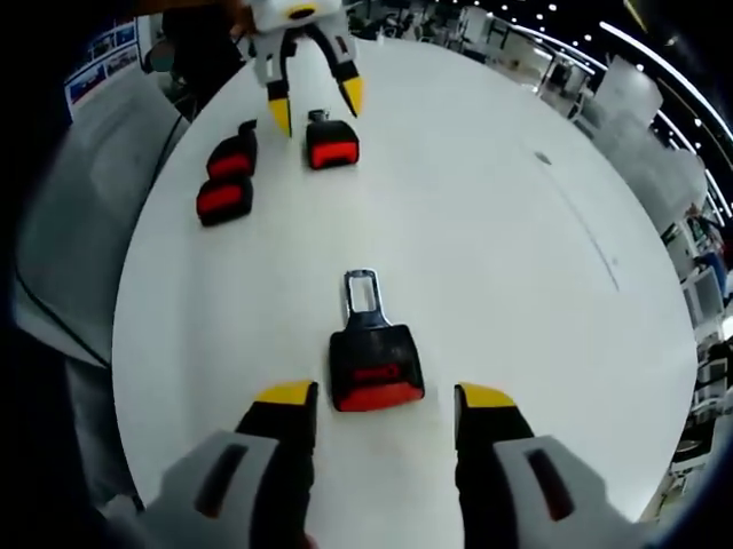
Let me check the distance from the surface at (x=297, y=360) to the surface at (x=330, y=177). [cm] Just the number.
16.6
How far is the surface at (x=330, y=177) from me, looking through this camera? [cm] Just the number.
21.5
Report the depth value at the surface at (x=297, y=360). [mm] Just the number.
142
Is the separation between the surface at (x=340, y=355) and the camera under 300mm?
Yes
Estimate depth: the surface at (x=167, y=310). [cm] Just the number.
14.2
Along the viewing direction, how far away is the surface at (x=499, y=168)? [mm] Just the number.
261
